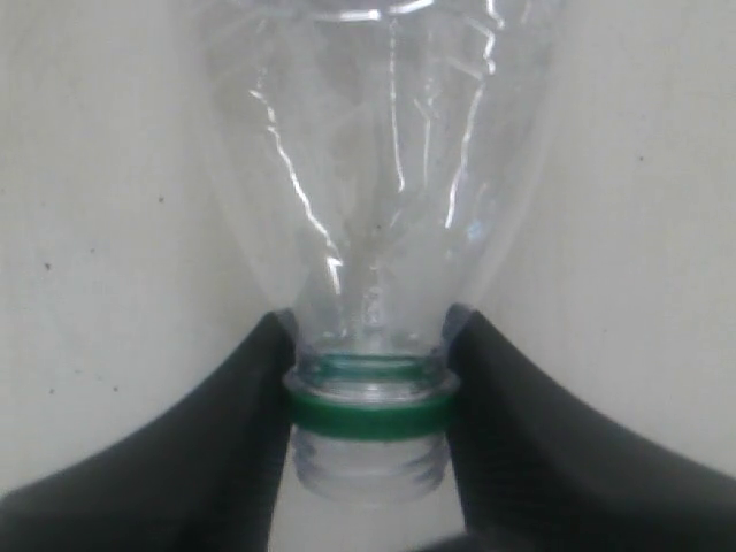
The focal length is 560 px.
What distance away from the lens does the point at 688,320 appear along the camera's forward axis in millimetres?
143

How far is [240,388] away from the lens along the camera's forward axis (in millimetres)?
93

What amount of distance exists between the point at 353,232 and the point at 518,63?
59 millimetres

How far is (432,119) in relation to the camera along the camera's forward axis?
141 mm

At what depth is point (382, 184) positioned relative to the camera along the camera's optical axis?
0.459 ft

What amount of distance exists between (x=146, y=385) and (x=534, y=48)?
0.13 meters

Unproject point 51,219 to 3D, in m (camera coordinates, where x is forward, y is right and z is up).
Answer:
(0.135, -0.074, 0.007)

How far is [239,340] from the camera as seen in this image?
13.8 centimetres

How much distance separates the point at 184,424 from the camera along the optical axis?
82 mm

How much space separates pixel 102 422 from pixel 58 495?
0.257ft

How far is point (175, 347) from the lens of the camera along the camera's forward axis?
136mm

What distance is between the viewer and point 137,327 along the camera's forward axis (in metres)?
0.14

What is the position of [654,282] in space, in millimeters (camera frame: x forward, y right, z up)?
(143, 72, -8)

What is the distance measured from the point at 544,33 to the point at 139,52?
0.10 m

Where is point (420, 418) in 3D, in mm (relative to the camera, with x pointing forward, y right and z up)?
(102, 10, -30)

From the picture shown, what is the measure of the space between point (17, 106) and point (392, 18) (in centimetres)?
9.1

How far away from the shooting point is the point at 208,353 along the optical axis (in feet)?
0.45

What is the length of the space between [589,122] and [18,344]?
148 millimetres
